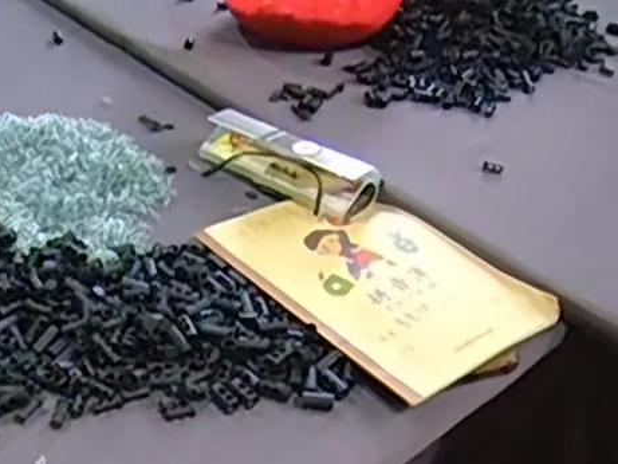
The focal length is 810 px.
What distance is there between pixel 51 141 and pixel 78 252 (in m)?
0.15

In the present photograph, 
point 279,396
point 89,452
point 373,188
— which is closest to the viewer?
point 89,452

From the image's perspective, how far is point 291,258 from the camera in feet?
1.83

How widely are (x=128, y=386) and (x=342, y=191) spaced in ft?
0.81

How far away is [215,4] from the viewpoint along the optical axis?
3.090 feet

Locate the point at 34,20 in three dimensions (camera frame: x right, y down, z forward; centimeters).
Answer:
(-31.8, -24.5, 92.3)

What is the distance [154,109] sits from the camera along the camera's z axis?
752 millimetres

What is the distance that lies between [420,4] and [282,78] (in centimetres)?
20.7

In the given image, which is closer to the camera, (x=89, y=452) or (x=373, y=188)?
(x=89, y=452)

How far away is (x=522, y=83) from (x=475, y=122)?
0.10 meters

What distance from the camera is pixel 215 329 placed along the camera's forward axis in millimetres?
483

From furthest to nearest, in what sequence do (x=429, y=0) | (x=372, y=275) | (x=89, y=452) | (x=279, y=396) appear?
1. (x=429, y=0)
2. (x=372, y=275)
3. (x=279, y=396)
4. (x=89, y=452)

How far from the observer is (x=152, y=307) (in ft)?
1.63

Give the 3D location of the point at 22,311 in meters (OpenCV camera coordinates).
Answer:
(-0.173, 0.048, 0.481)

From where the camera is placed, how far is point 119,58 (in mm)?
845

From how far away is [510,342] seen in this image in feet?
1.67

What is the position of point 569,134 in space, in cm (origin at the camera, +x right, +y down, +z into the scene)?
(25.5, -9.5, 80.1)

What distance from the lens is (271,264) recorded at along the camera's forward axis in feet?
1.81

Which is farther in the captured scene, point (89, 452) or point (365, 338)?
point (365, 338)

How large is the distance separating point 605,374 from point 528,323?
0.185ft

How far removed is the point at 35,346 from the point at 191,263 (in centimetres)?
12.1

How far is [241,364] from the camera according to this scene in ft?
1.54

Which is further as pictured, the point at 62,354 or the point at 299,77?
the point at 299,77
